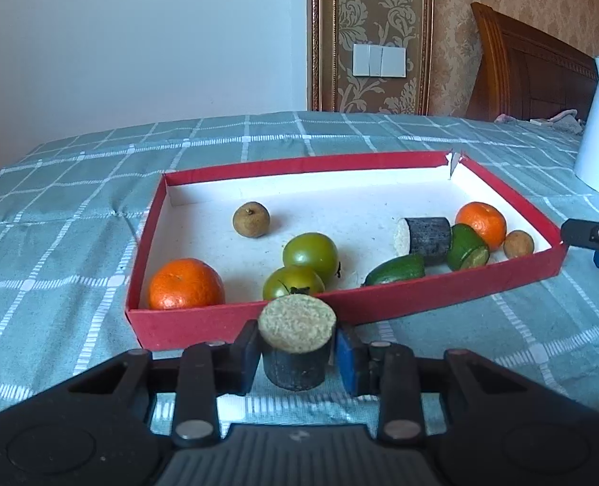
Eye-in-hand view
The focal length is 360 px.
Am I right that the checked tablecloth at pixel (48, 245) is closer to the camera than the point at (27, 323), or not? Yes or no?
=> No
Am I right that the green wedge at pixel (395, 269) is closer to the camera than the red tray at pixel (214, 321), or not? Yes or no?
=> No
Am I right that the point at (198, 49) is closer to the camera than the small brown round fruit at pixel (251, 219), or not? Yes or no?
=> No
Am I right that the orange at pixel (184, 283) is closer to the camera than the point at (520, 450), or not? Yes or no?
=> No
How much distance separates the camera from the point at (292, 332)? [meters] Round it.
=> 0.13 m
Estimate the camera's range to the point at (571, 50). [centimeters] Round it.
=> 115 cm
